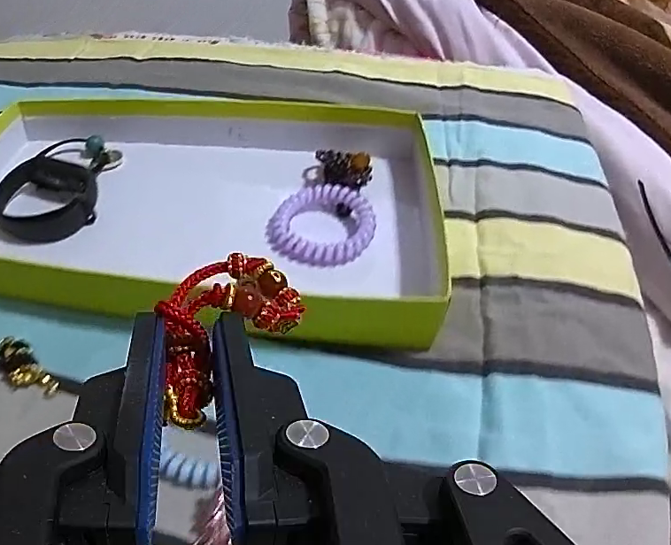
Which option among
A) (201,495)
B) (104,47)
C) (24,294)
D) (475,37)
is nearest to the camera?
(201,495)

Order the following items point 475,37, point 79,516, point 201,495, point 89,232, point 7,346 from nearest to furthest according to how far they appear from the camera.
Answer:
point 79,516 → point 201,495 → point 7,346 → point 89,232 → point 475,37

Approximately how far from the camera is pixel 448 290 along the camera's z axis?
0.737 feet

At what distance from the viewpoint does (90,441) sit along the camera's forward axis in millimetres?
73

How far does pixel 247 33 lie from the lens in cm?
133.5

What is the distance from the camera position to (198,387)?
0.381 ft

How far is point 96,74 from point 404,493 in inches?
17.44

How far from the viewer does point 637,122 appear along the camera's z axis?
499mm

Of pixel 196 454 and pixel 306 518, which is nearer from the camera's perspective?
pixel 306 518

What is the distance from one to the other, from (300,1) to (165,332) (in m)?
0.760

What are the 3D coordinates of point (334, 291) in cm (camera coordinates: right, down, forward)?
(0.0, 0.9, 26.3)

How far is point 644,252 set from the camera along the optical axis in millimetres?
404

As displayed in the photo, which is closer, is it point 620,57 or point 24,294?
point 24,294

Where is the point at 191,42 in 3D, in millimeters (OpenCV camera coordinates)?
(-127, -213, 459)

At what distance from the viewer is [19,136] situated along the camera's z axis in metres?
0.328

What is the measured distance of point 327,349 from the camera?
0.243 metres

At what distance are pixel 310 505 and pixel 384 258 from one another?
0.213 meters

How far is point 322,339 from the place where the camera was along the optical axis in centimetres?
24.0

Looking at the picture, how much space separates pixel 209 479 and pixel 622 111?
0.538 metres

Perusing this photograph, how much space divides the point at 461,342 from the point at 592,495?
9.6 centimetres

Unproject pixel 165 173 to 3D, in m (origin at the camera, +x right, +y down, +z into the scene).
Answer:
(-0.103, -0.060, 0.318)

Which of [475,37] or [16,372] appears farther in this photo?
[475,37]

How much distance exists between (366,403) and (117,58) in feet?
1.243
